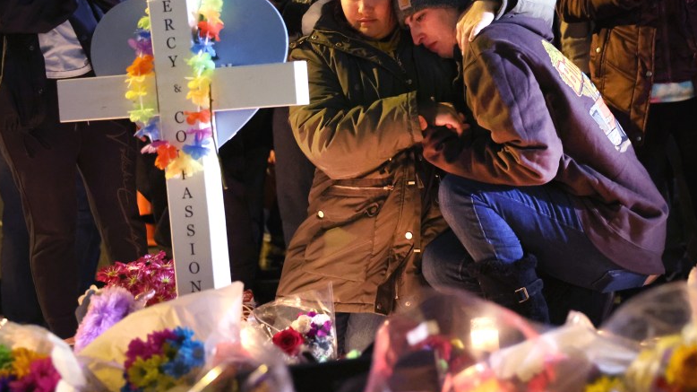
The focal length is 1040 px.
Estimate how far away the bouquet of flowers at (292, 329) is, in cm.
260.4
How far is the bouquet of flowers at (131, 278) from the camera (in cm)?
276.2
